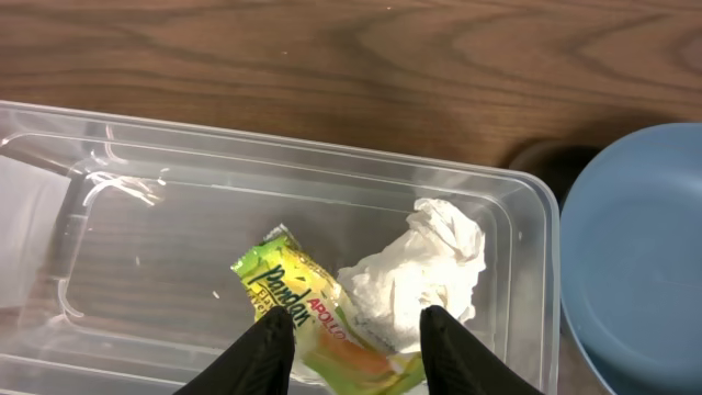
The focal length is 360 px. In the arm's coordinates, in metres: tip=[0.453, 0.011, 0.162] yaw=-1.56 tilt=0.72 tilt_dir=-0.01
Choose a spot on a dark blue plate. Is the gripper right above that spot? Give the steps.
Dark blue plate: pixel (632, 210)
Where the gripper would land: (346, 306)
Error right in the picture ≈ 0.217 m
Error up in the picture ≈ 0.073 m
Picture right, in the arm's axes = (cos(yaw), sin(yaw)) = (cos(-1.56), sin(-1.56)) = (0.011, -1.000)
Picture up, in the arm's axes = (-sin(yaw), cos(yaw)) = (1.000, 0.011)
Move = error right * picture right + error up * picture up = 0.217 * (0.011, -1.000) + 0.073 * (1.000, 0.011) = (0.075, -0.216) m
New position = tip + move = (0.453, 0.011) + (0.075, -0.216) = (0.528, -0.205) m
Length of the move = sqrt(0.075^2 + (-0.216)^2) = 0.229 m
Lined up (within 0.02 m)? 0.229 >= 0.02, so no
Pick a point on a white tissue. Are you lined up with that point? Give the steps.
White tissue: pixel (420, 274)
Where the gripper would land: (346, 306)
Error right in the picture ≈ 0.042 m
Error up in the picture ≈ 0.020 m
Picture right, in the arm's axes = (cos(yaw), sin(yaw)) = (cos(-1.56), sin(-1.56)) = (0.011, -1.000)
Picture up, in the arm's axes = (-sin(yaw), cos(yaw)) = (1.000, 0.011)
Move = error right * picture right + error up * picture up = 0.042 * (0.011, -1.000) + 0.020 * (1.000, 0.011) = (0.020, -0.042) m
New position = tip + move = (0.453, 0.011) + (0.020, -0.042) = (0.473, -0.031) m
Length of the move = sqrt(0.020^2 + (-0.042)^2) = 0.047 m
Lined up (within 0.02 m)? 0.047 >= 0.02, so no
